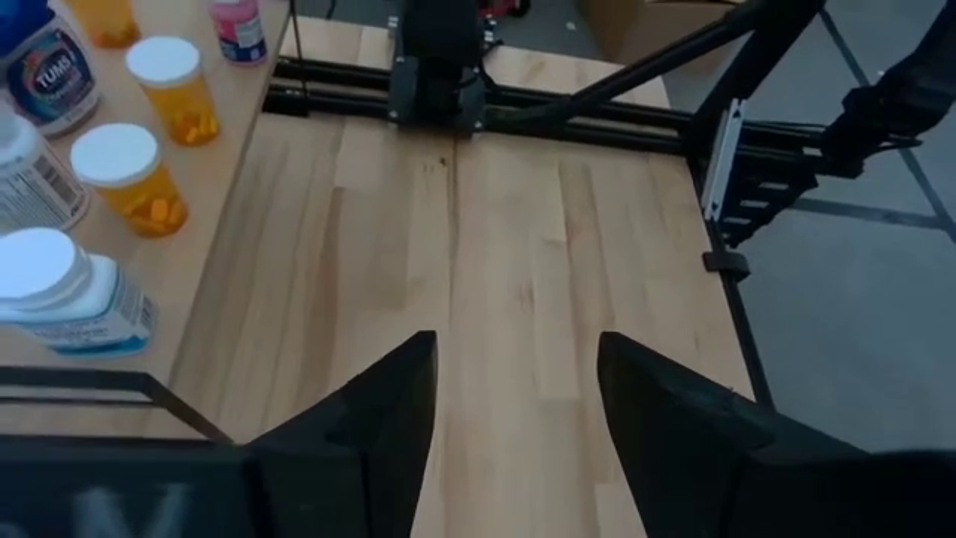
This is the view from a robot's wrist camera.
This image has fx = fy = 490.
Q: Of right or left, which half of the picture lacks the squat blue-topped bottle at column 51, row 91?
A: right
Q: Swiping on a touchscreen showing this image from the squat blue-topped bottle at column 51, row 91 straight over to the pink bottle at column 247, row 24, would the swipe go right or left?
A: right
